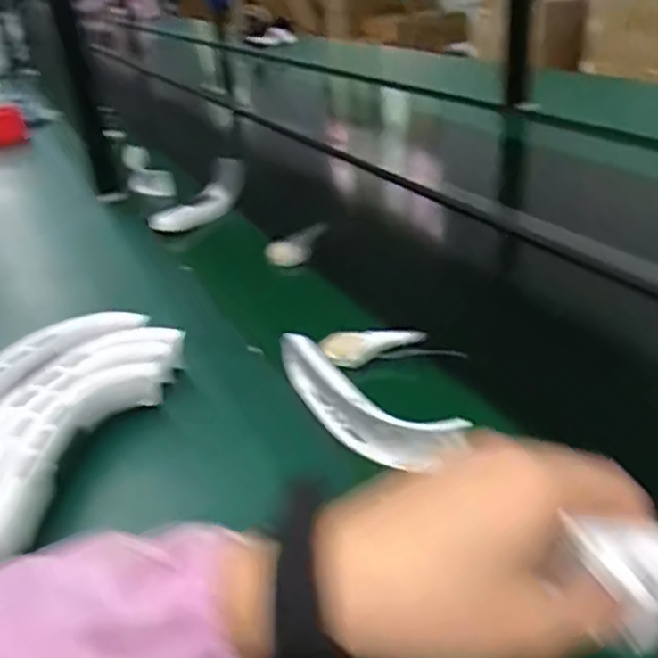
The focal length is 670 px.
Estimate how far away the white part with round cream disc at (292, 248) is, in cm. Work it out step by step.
Endpoints: (263, 253), (328, 227)
Real size ≈ 9.1 cm
Apparent size = sqrt((328 - 263)^2 + (253 - 227)^2) = 70 px
Depth = focal length * real size / apparent size = 670 * 9.1 / 70 = 87.1 cm
